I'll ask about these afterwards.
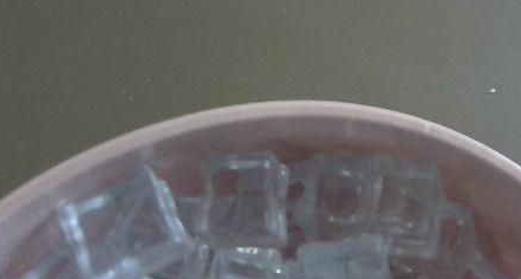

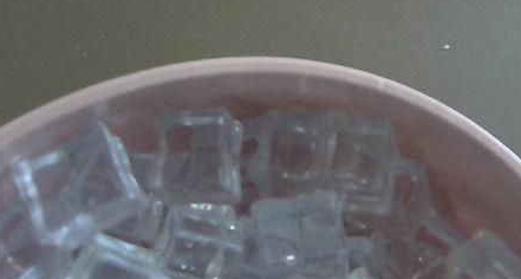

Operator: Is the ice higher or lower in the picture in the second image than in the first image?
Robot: higher
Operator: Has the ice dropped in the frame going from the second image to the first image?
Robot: yes
